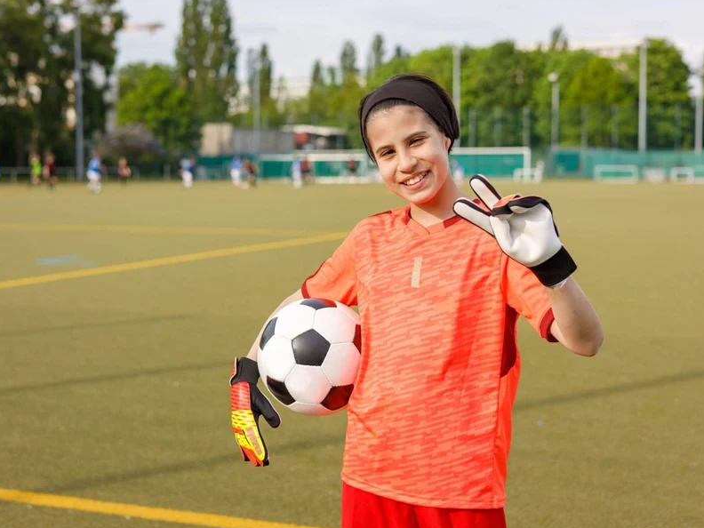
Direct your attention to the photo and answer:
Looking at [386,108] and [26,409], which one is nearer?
[386,108]

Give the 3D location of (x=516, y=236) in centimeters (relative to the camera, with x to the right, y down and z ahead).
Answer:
(32, -5, 202)

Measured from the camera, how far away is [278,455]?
5204 mm

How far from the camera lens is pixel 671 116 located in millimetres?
74735

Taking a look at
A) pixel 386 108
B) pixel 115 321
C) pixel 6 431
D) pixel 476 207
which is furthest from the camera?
pixel 115 321

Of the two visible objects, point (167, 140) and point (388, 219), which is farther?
point (167, 140)

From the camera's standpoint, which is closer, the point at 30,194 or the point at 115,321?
the point at 115,321

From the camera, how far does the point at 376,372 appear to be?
8.26 feet

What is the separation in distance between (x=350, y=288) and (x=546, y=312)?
2.21 feet

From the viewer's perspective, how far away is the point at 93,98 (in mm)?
66586

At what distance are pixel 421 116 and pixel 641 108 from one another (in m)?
67.8

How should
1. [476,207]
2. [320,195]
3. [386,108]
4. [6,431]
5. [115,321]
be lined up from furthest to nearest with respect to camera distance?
[320,195]
[115,321]
[6,431]
[386,108]
[476,207]

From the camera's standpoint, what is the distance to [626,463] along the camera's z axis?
500cm

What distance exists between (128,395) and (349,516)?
13.6 feet

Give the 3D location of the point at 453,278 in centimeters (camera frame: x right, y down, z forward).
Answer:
(24, 3, 244)

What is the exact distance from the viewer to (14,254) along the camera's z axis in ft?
50.4

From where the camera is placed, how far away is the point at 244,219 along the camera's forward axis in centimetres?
2385

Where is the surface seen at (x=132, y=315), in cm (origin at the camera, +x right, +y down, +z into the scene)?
(-199, 46, 946)

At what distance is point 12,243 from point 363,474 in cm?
1605

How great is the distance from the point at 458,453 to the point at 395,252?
0.50 m

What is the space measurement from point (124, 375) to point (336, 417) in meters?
1.69

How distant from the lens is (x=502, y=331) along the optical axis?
7.98ft

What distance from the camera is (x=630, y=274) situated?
12.8m
